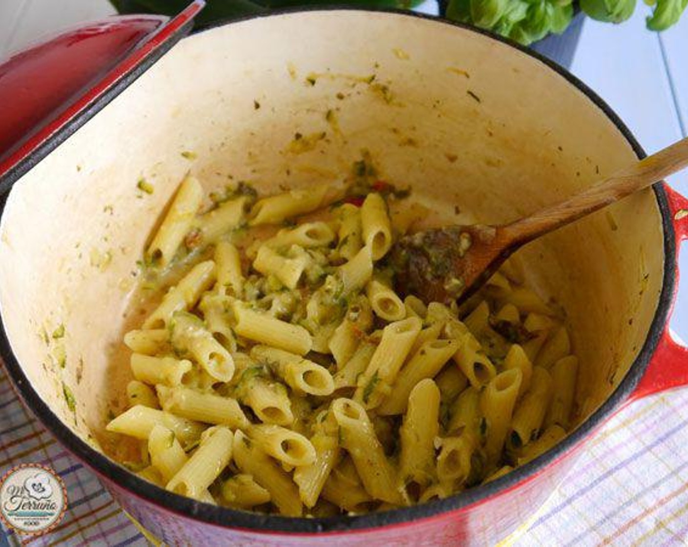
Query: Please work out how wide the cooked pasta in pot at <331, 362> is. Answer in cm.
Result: Approx. 20.0 cm
